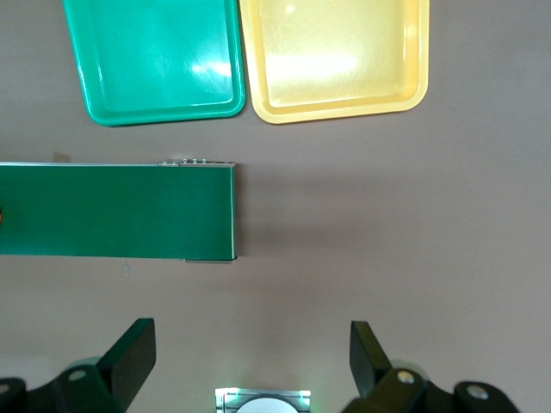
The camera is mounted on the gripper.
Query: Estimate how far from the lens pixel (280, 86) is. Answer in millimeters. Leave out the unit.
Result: 524
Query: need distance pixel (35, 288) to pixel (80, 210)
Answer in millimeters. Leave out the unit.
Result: 249
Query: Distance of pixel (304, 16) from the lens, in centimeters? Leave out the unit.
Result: 49.6
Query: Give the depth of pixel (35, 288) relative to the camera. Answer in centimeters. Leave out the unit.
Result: 63.5
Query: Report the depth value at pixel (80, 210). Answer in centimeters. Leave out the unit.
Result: 51.7
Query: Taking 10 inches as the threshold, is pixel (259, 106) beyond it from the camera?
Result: Yep.
